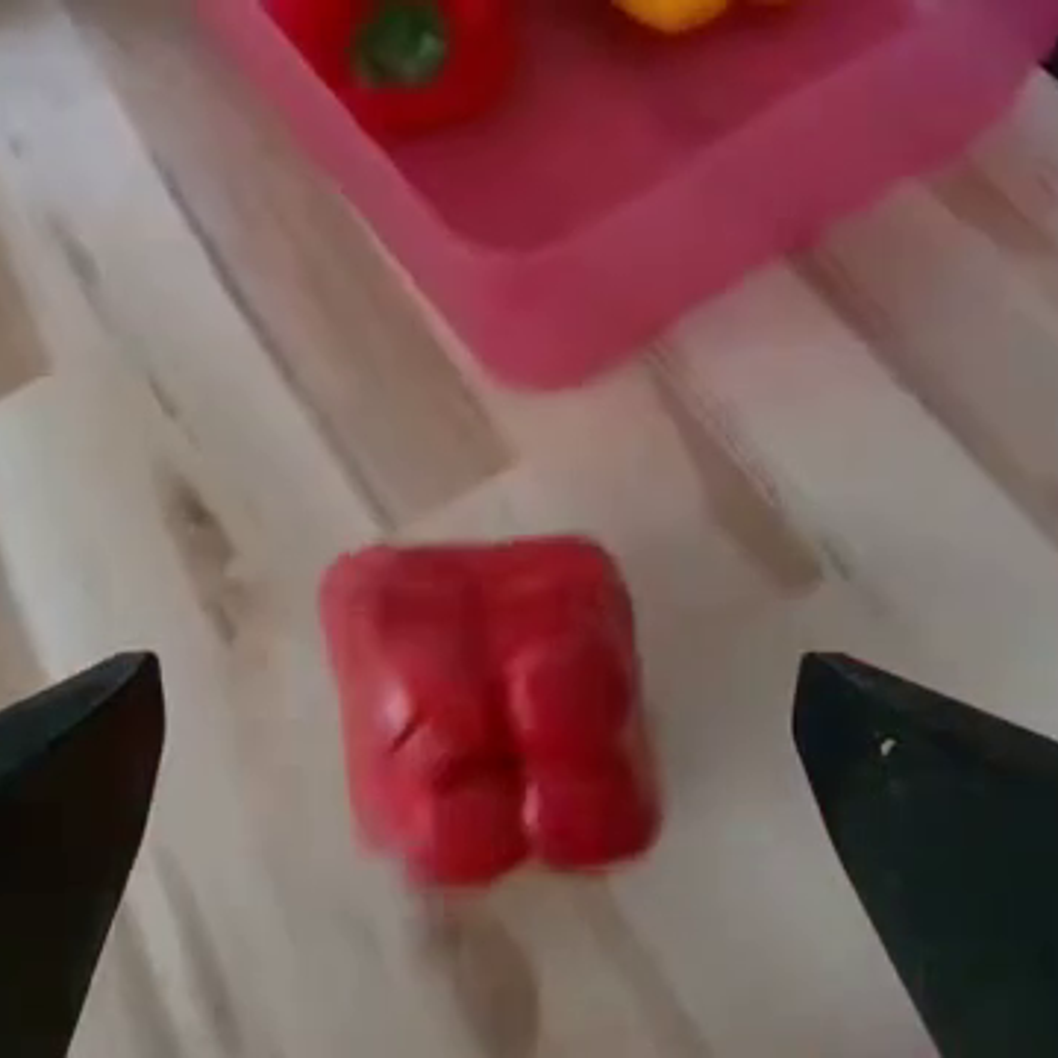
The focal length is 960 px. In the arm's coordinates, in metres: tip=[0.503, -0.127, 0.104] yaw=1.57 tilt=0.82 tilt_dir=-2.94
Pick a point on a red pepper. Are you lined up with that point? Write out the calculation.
Red pepper: at (486, 656)
Going straight down, the gripper lands at: (528, 779)
Error right in the picture ≈ -0.005 m
Error up in the picture ≈ 0.019 m
Picture right, in the arm's axes = (cos(yaw), sin(yaw)) = (cos(1.57), sin(1.57)) = (0.001, 1.000)
Picture up, in the arm's axes = (-sin(yaw), cos(yaw)) = (-1.000, 0.001)
Move = error right × picture right + error up × picture up = -0.005 × (0.001, 1.000) + 0.019 × (-1.000, 0.001) = (-0.019, -0.005) m
Goal = tip + move = (0.503, -0.127) + (-0.019, -0.005) = (0.484, -0.132) m
Distance to move = √((-0.019)² + (-0.005)²) = 0.01965 m
Lined up (within 0.02 m)? 0.01965 < 0.02, so yes
